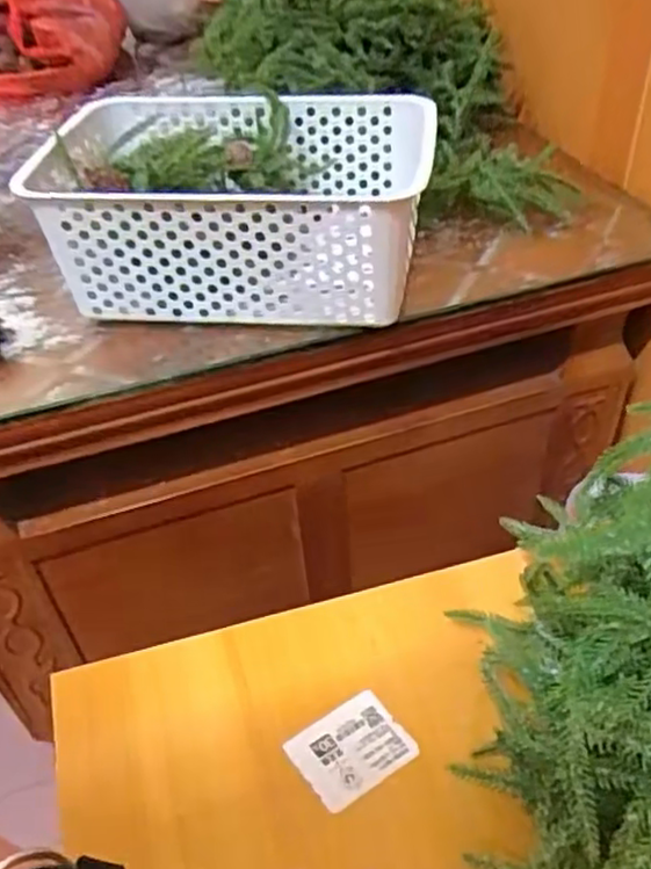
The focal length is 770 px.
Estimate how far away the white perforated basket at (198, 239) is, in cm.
65.9
